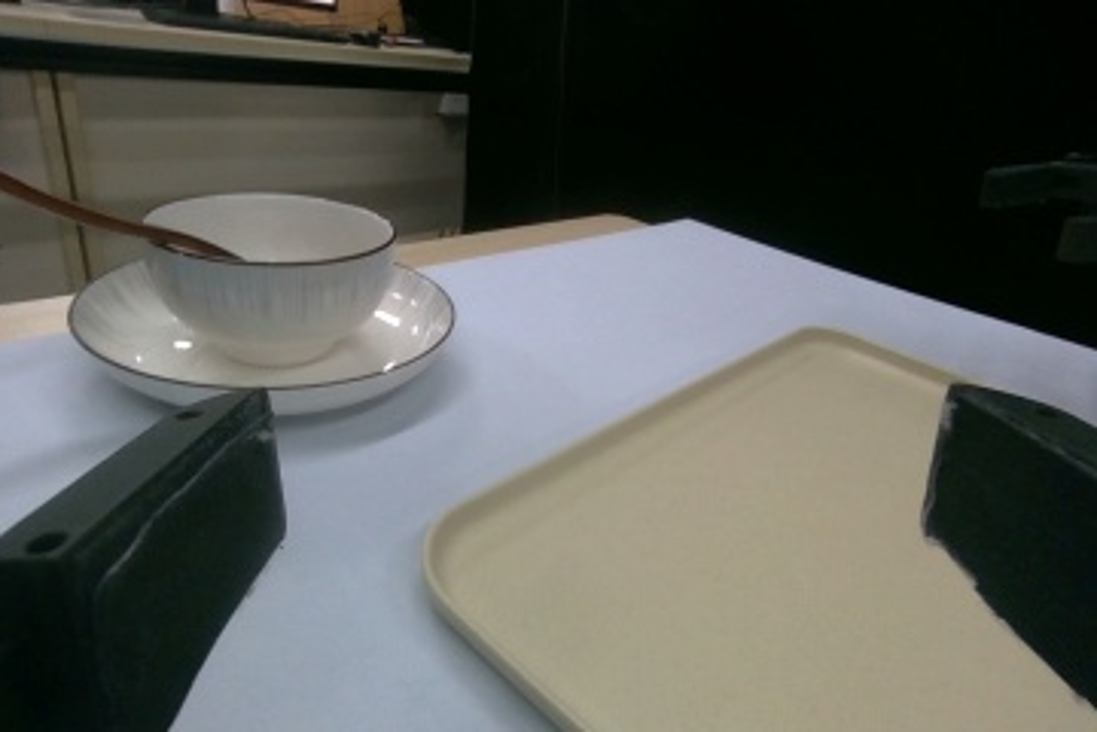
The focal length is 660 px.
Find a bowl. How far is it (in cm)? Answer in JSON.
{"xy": [272, 306], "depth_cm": 28.1}
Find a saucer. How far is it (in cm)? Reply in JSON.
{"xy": [126, 327], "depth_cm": 32.5}
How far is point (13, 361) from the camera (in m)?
0.310
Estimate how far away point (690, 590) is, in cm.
24.0
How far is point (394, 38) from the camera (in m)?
1.931
